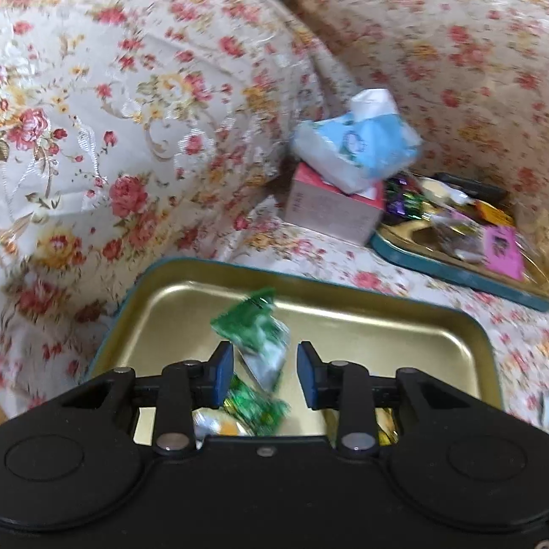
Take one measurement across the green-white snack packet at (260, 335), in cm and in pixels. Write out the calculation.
Physical size ≈ 5.6 cm
Edge pixels: (239, 303), (281, 367)
Apparent size = sqrt((281 - 239)^2 + (367 - 303)^2) = 77 px
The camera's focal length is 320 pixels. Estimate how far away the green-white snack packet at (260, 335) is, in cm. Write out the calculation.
Depth = focal length * physical size / apparent size = 320 * 5.6 / 77 = 23.3 cm
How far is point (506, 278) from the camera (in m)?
0.30
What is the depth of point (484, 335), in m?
0.23
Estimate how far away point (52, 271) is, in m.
0.14
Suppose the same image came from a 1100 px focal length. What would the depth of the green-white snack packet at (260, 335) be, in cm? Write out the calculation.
Depth = focal length * physical size / apparent size = 1100 * 5.6 / 77 = 80.0 cm
